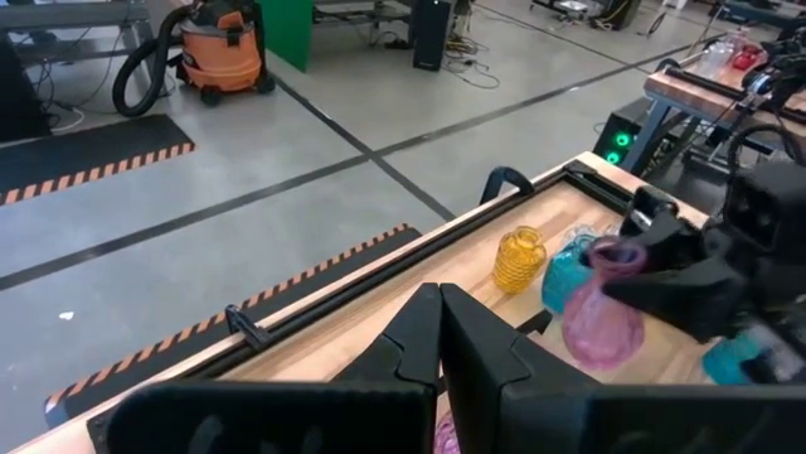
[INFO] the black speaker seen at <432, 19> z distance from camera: 349 cm.
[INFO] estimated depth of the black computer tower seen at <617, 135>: 224 cm.
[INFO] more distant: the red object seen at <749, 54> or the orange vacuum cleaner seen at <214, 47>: The orange vacuum cleaner.
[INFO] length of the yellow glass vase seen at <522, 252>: 11 cm.
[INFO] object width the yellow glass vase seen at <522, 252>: 6 cm.
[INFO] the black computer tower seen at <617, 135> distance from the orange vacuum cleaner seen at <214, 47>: 249 cm.
